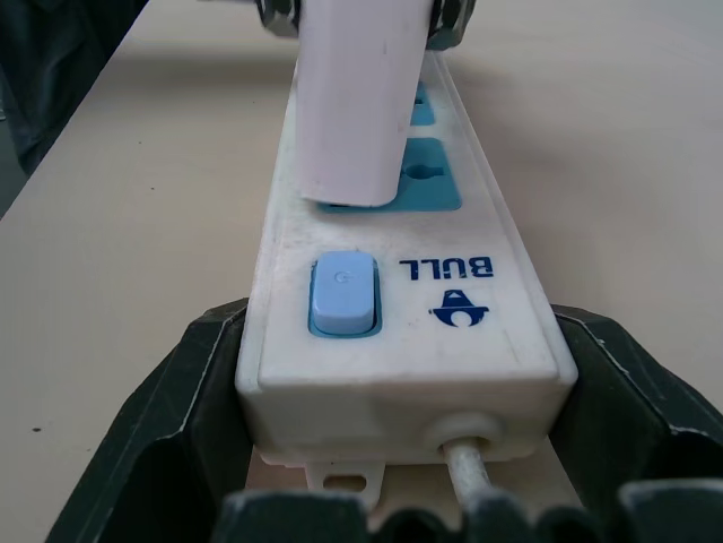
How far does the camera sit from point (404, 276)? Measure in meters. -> 0.083 m
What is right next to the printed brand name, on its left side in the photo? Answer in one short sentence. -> A light blue power button is to the left of the brand name.
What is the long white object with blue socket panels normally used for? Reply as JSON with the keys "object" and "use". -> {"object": "power strip", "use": "supplying electricity to several plugged-in devices"}
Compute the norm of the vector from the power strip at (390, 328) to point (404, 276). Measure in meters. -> 0.013 m
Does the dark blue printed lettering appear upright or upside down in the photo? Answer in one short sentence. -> The lettering appears upside down.
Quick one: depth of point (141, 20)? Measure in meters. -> 0.296 m
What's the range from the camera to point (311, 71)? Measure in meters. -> 0.077 m
